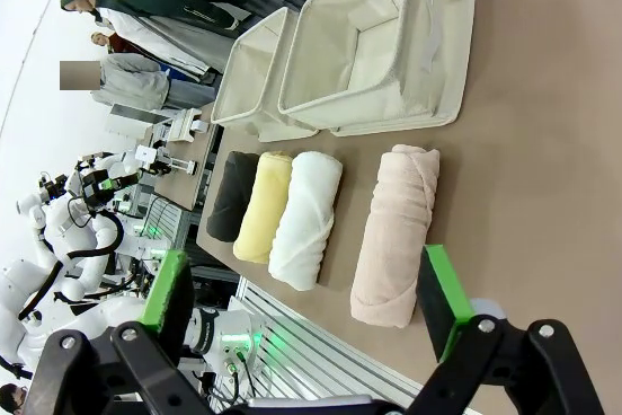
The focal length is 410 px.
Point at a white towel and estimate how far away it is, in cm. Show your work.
Location: (308, 218)
Endpoints: (290, 285), (322, 153)
Span in the image = √((322 − 290)² + (285 − 153)²) = 136 px
Real span ≈ 20.7 cm
Depth = focal length × real span ÷ span in the image = 410 × 20.7 ÷ 136 = 62.4 cm
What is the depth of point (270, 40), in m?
0.904
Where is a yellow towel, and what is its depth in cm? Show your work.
Location: (268, 201)
Endpoints: (249, 261), (281, 153)
Span in the image = √((281 − 249)² + (261 − 153)²) = 113 px
Real span ≈ 21.1 cm
Depth = focal length × real span ÷ span in the image = 410 × 21.1 ÷ 113 = 76.6 cm
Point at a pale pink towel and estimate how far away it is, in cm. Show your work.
Location: (403, 200)
Endpoints: (377, 324), (412, 147)
Span in the image = √((412 − 377)² + (324 − 147)²) = 180 px
Real span ≈ 20.9 cm
Depth = focal length × real span ÷ span in the image = 410 × 20.9 ÷ 180 = 47.6 cm
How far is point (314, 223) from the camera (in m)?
0.616
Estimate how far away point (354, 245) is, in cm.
59.5
